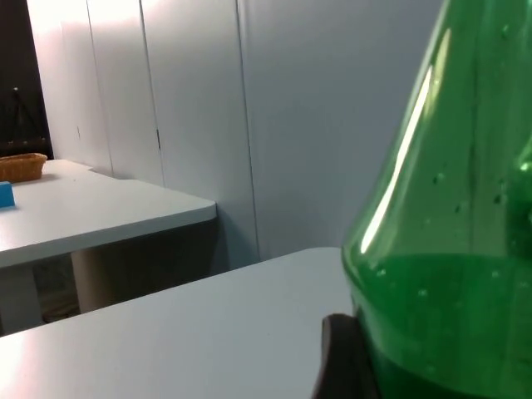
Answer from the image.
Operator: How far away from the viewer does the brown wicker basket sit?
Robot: Approximately 1487 mm.
